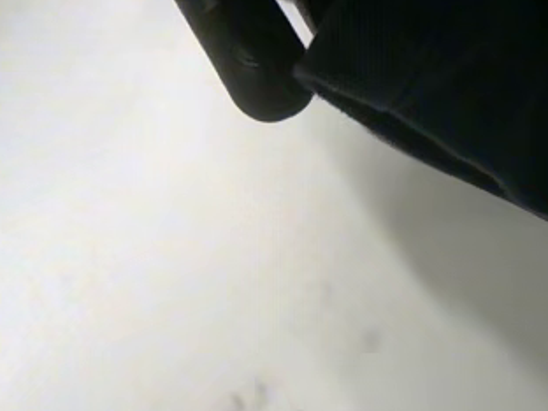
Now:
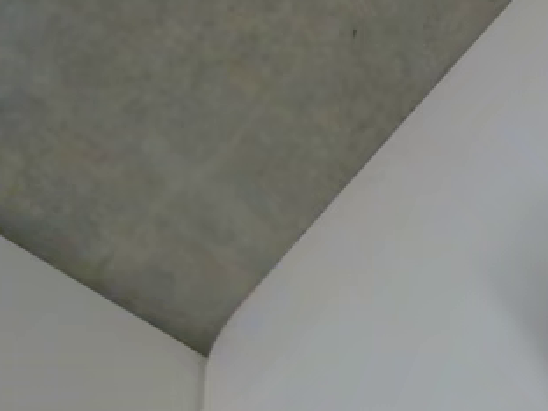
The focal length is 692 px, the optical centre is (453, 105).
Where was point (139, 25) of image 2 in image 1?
out of view
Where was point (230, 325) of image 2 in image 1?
out of view
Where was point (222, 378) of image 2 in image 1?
out of view
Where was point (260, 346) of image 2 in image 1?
out of view
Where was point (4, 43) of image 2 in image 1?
out of view
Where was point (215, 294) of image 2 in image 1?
out of view
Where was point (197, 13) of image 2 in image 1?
out of view
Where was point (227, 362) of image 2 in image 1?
out of view
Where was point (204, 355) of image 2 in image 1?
out of view
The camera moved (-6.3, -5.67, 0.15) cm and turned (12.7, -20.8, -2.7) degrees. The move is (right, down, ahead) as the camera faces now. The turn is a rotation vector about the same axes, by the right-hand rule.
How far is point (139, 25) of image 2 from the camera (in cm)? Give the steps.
Match in image 1: out of view, so can't triangulate
Depth ≈ 63.8 cm
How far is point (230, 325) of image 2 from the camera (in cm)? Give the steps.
Match in image 1: out of view, so can't triangulate
Depth ≈ 71.1 cm
